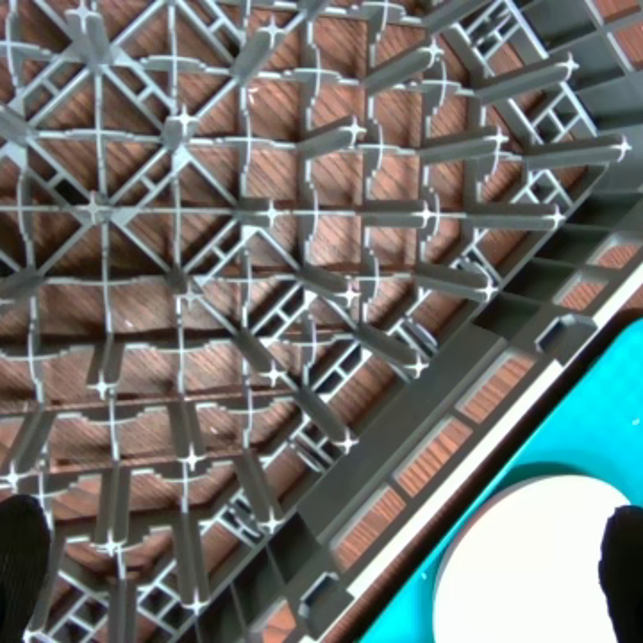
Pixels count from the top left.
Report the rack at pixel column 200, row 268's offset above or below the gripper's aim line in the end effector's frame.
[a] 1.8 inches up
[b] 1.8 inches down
b
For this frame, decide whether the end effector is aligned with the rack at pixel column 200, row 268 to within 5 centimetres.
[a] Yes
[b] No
b
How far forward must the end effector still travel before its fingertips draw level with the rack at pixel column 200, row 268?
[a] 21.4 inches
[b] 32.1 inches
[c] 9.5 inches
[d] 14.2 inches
c
